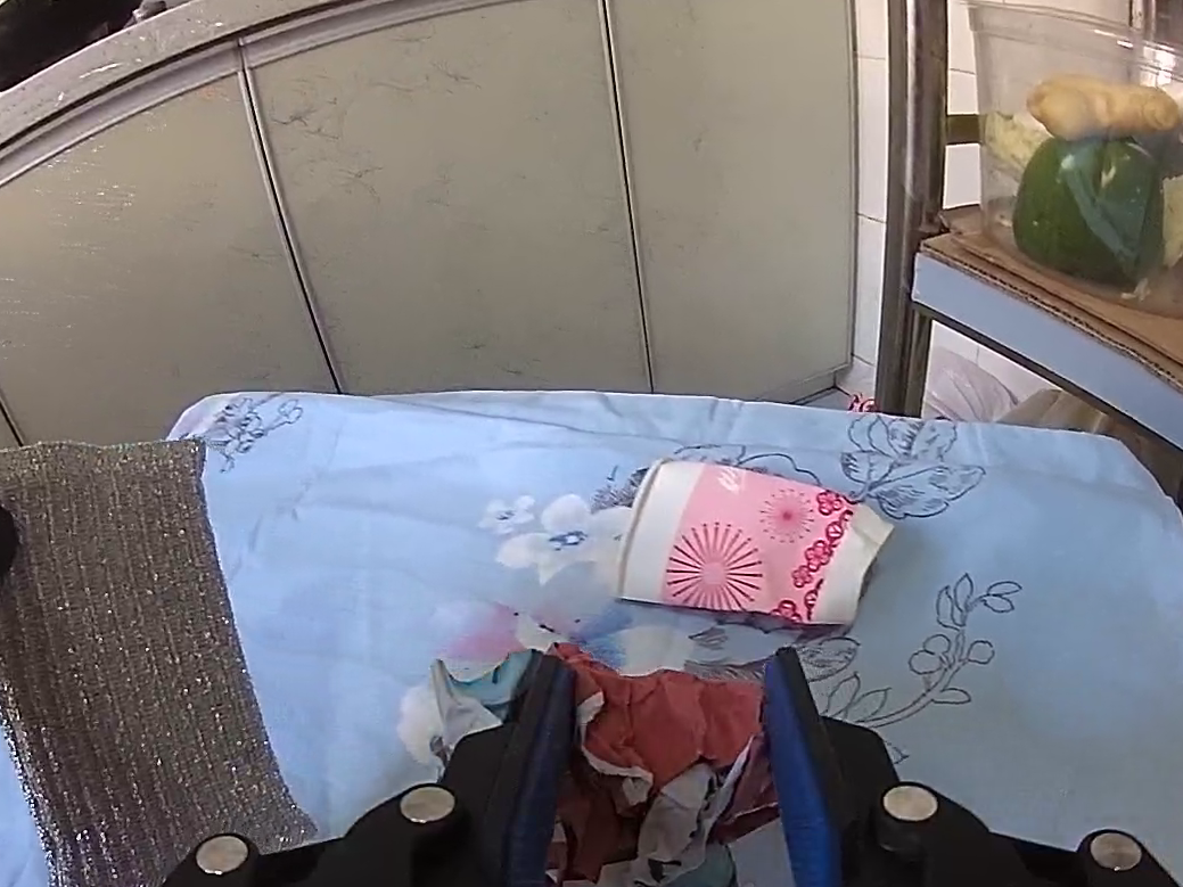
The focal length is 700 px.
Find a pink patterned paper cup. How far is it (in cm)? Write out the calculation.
Position in the image: (744, 556)
Edge pixels: (629, 525), (872, 565)
Size in pixels = √((872 - 629)² + (565 - 525)²) = 246 px
True size ≈ 8.2 cm
Distance from the camera = focal length · true size / size in pixels = 700 · 8.2 / 246 = 23.3 cm
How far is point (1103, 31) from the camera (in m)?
0.256
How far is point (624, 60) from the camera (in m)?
0.697
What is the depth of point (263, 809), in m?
0.146
